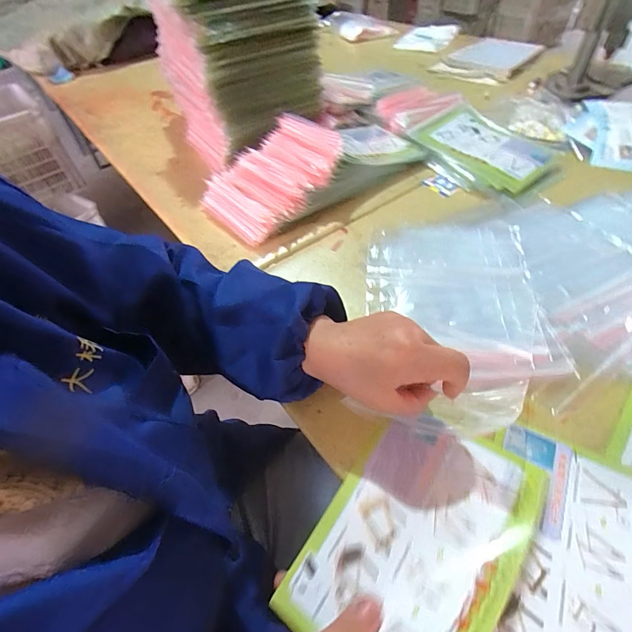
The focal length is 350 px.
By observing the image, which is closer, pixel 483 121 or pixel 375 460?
pixel 375 460

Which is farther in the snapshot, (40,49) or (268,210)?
(40,49)

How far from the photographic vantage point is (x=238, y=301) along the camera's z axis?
33.7 centimetres

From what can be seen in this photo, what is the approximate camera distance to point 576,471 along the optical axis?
313mm

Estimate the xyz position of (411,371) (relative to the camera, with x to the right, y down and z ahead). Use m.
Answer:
(0.075, 0.044, 0.278)

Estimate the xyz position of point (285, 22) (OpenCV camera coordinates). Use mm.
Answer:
(-51, -497, 597)

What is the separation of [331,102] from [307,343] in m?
0.609

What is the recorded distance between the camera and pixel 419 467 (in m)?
0.317

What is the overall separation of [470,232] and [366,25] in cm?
100.5

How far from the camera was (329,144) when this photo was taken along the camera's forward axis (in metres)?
0.541

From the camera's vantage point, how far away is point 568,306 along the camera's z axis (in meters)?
0.422

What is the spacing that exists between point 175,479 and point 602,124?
2.873ft

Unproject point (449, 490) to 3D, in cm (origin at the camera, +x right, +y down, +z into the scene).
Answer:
(11.5, 15.0, 30.4)

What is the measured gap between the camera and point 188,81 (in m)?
0.631

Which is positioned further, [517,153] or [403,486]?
[517,153]

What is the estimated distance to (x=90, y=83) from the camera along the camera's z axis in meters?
1.041

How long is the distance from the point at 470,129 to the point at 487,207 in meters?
0.208

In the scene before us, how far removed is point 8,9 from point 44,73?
736mm

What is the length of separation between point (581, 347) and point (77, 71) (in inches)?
58.18

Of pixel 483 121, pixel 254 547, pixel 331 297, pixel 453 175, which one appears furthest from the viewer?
pixel 483 121

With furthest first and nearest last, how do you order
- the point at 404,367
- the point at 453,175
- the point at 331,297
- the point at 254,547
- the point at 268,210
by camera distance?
the point at 453,175 > the point at 268,210 > the point at 254,547 > the point at 331,297 > the point at 404,367

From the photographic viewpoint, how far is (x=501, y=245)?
0.495 m

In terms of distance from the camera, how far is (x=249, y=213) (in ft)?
1.772
